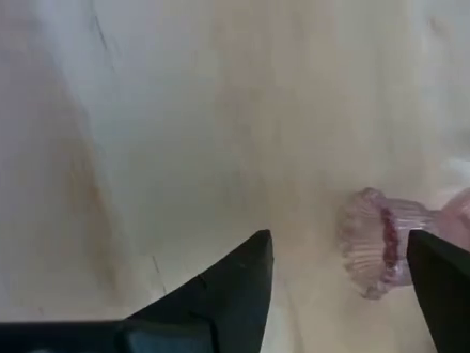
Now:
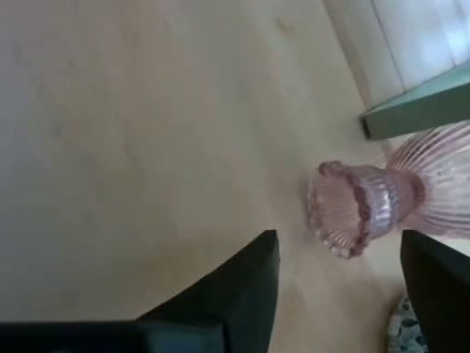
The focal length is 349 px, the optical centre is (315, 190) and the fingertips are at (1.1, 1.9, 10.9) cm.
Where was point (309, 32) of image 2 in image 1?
[458, 33]
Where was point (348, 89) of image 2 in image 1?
out of view
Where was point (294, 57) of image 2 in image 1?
[436, 58]
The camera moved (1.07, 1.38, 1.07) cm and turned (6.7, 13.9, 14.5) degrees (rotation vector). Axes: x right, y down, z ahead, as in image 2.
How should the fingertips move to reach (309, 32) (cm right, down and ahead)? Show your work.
Match in image 1: (458, 33)
Lens distortion: small
Corrected for the turn = (458, 33) rotated by (-6.7, -13.9, -14.5) degrees = (329, 69)
Disparity in y = 69 - 32 = 37 px
Pixels from centre = 69 - 190 = -121 px
Depth = (focal length * move down - pixels from centre * move ahead) / disparity = (349 * 1.38 - (-121) * 1.07) / 37 = (481.62 - (-129.47)) / 37 = 611.09 / 37 = 16.5 cm
Right of the camera = (x - centre x) * depth / focal length = (309 - 315) * 16.5 / 349 = -0.3 cm
Down from the camera = (y - centre y) * depth / focal length = (32 - 190) * 16.5 / 349 = -7.5 cm
From the fingertips = (right, down, depth) - fingertips = (-0.3, -7.5, 16.5) - (1.1, 1.9, 10.9) = (-1.4, -9.4, 5.6) cm
Would closing now pinch that exact spot? no
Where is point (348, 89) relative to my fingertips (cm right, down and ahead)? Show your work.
Match in image 1: out of view, so can't triangulate
Depth ≈ 18.0 cm
Right of the camera = (x - centre x) * depth / focal length = (348 - 315) * 18.0 / 349 = 1.7 cm
Down from the camera = (y - centre y) * depth / focal length = (89 - 190) * 18.0 / 349 = -5.2 cm
From the fingertips = (right, down, depth) - fingertips = (1.7, -5.2, 18.0) - (1.1, 1.9, 10.9) = (0.6, -7.1, 7.1) cm
Would closing now pinch that exact spot? no
